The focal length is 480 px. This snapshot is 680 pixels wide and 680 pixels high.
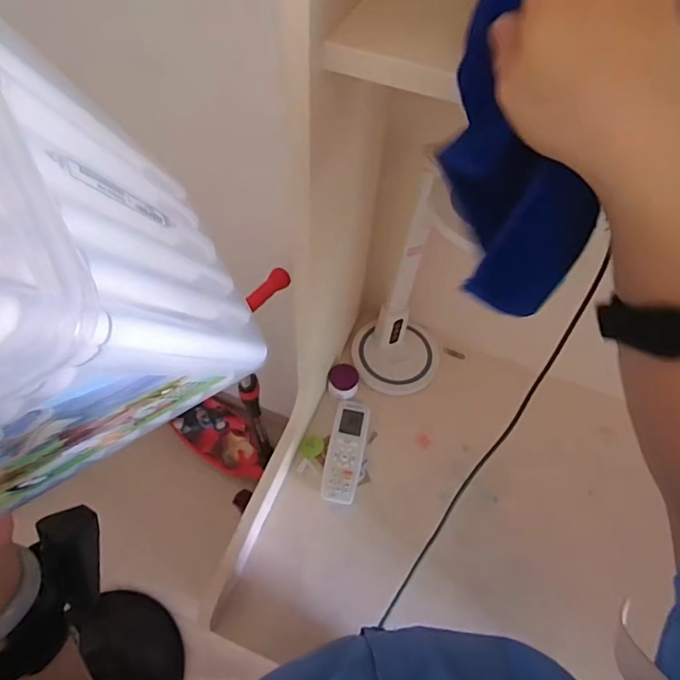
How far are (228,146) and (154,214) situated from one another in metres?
0.634

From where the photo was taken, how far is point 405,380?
779 mm

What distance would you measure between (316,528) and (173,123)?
0.617m

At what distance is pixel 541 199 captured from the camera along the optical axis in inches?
10.25

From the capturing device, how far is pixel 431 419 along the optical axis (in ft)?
2.522

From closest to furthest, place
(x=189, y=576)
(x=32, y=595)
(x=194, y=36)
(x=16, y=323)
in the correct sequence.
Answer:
1. (x=16, y=323)
2. (x=32, y=595)
3. (x=194, y=36)
4. (x=189, y=576)

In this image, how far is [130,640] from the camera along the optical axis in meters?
1.274

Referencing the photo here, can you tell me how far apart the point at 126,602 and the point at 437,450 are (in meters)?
1.125

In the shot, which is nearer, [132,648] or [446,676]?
[446,676]

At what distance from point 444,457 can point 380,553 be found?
0.170m

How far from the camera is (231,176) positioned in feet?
2.516

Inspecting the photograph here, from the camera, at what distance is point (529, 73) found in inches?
8.68

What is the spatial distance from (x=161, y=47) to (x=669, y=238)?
28.09 inches

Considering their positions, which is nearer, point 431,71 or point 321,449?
point 431,71

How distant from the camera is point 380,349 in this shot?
2.608 ft

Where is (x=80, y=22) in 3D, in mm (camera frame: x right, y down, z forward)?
(-335, -409, 616)

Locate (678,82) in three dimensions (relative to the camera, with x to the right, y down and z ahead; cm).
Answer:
(13.0, -9.9, 18.3)

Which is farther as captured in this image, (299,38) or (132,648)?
(132,648)

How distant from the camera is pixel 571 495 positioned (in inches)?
27.67

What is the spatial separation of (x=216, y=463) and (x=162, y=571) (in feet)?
0.969

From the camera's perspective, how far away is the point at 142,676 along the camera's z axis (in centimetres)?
116.6

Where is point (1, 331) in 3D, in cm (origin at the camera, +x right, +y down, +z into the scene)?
(-6.1, -0.2, 8.6)

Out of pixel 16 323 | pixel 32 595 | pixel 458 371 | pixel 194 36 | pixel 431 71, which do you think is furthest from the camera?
pixel 458 371
